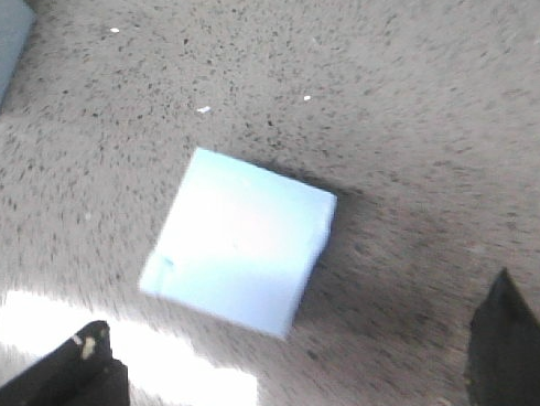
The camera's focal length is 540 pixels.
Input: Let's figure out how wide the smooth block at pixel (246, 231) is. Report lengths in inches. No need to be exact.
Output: I'd put it at 2 in.
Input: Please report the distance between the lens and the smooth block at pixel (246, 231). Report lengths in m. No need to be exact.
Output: 0.21 m or so.
